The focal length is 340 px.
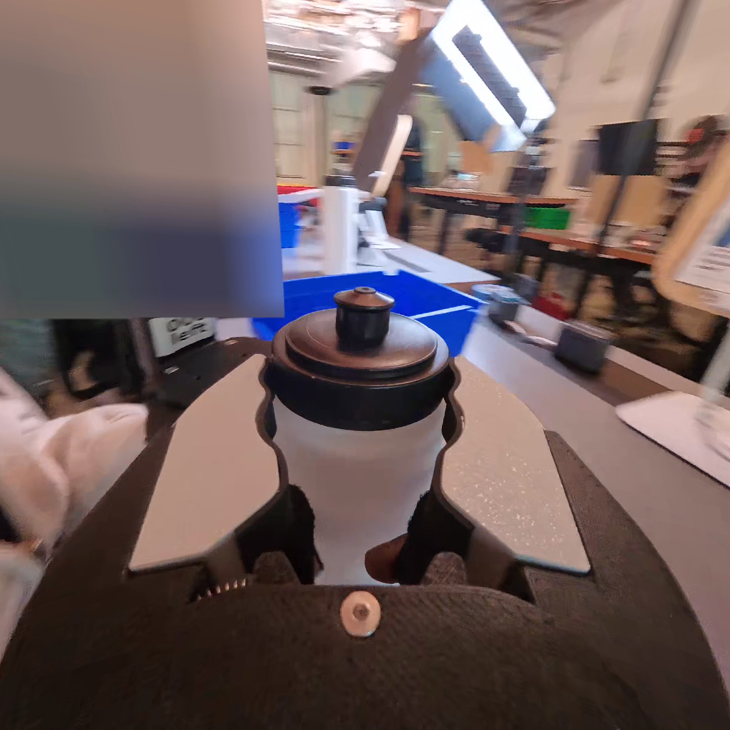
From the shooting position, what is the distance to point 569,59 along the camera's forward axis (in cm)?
464.0

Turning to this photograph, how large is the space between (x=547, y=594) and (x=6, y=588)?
0.700ft

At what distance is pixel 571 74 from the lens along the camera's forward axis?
15.193 ft

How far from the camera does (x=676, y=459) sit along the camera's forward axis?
382mm

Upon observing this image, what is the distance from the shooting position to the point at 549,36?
4642 millimetres

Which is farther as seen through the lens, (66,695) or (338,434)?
(338,434)

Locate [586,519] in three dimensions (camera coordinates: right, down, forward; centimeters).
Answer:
(4.4, 3.1, 6.8)

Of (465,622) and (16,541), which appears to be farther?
(16,541)

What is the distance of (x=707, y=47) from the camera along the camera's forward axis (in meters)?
3.493

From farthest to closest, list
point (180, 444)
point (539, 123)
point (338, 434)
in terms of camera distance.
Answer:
point (539, 123), point (338, 434), point (180, 444)

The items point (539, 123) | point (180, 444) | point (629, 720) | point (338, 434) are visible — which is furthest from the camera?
point (539, 123)

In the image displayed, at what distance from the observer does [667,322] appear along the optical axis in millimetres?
2099

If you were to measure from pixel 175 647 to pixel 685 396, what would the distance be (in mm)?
658

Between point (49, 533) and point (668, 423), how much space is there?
2.001ft

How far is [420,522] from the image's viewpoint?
26.0 cm

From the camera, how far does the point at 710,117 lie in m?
2.259

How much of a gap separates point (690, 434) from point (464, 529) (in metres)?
0.520

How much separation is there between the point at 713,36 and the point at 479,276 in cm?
488.7

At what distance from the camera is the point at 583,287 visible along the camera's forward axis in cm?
152.4

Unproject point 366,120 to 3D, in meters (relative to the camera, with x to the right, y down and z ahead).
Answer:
(0.002, -0.824, 1.193)

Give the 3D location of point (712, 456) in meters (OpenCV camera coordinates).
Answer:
(0.389, 0.105, 0.383)

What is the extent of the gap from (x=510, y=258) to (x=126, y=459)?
101.0cm
